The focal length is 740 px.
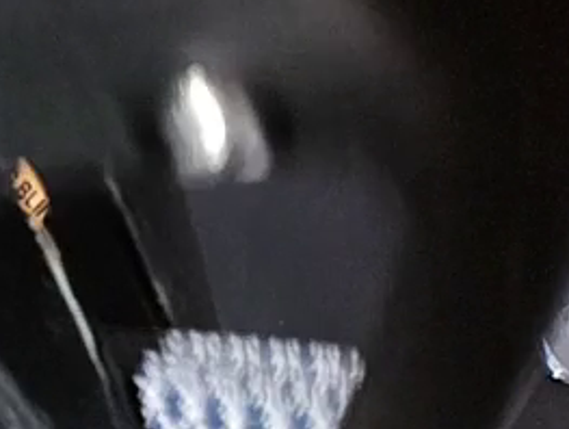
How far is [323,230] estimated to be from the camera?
0.255 m

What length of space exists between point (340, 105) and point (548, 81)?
0.010 metres

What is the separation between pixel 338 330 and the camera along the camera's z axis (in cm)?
25.1

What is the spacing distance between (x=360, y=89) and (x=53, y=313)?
0.125ft

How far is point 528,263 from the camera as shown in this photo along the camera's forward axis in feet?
0.119

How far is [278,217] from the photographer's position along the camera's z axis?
0.252 meters

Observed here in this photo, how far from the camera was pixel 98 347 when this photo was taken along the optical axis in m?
0.065

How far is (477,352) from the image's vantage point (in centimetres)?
3.9

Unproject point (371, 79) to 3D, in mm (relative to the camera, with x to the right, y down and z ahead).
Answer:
(4, -6, 35)

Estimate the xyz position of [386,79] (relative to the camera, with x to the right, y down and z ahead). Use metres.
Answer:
(0.005, -0.006, 0.034)

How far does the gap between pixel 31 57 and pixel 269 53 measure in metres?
0.014

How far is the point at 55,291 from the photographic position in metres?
0.063

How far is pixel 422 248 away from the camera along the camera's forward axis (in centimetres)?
3.7

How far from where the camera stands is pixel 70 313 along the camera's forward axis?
6.3 centimetres

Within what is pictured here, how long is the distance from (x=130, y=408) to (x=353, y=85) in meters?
0.042

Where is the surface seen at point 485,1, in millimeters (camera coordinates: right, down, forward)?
(9, -10, 32)
